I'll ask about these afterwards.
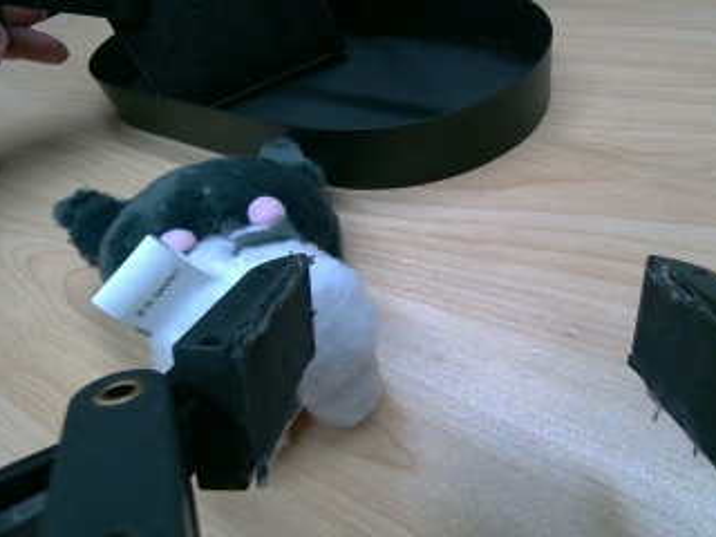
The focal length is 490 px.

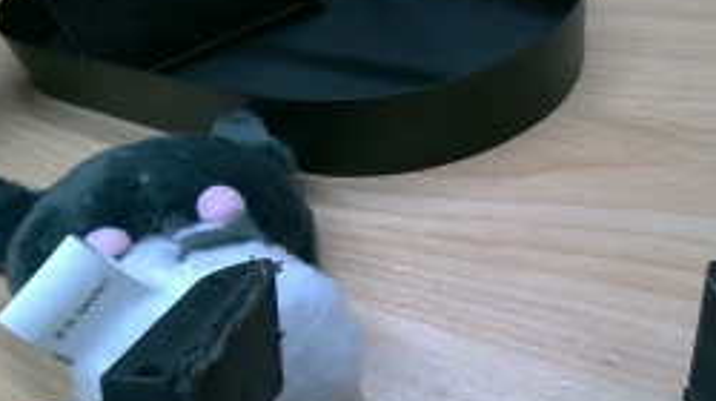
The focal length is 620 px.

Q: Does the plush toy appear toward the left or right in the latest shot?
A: left
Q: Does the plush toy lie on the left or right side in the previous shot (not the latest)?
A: left
